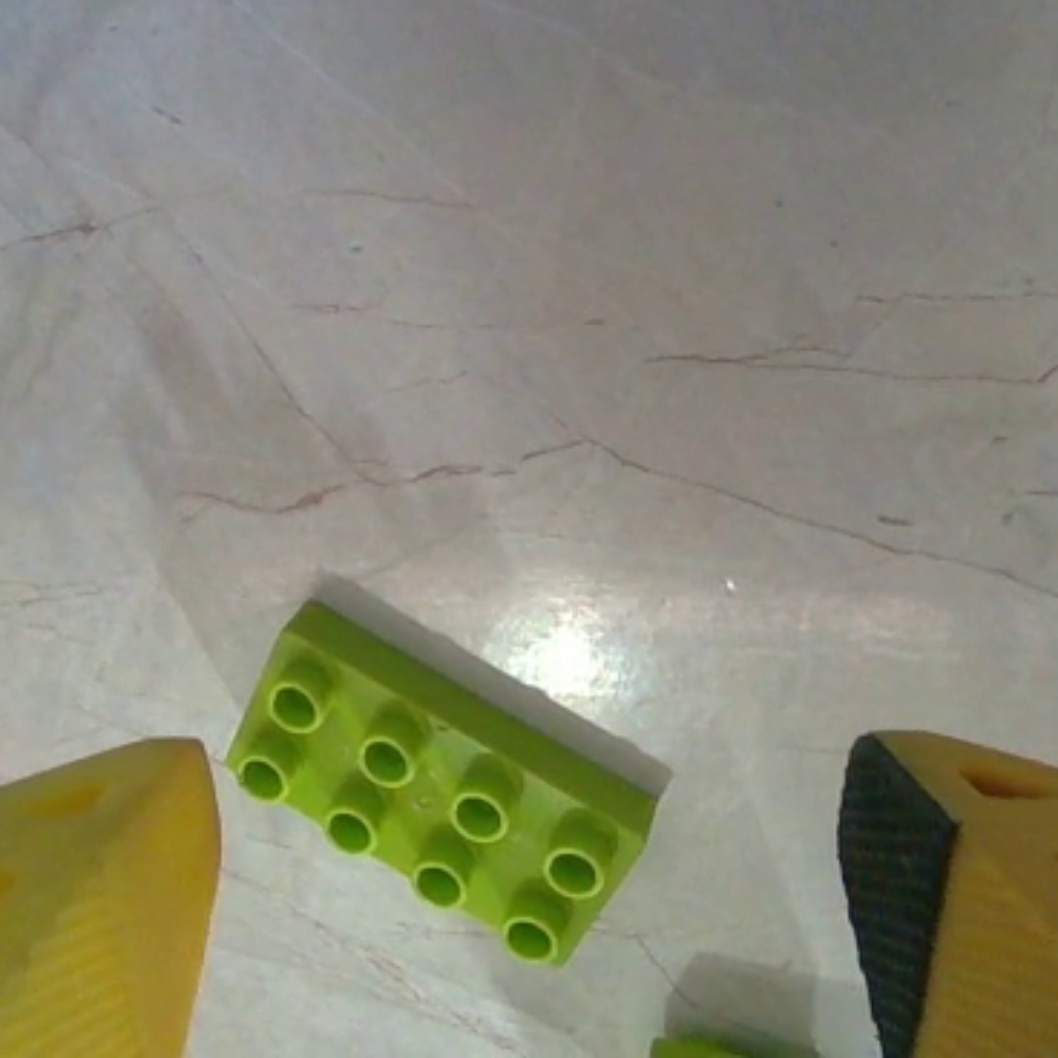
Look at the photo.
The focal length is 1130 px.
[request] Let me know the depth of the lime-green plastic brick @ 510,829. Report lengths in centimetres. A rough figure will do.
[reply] Around 17 centimetres.
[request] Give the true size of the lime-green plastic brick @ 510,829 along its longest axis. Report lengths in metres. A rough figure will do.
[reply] I make the lime-green plastic brick @ 510,829 about 0.06 metres.
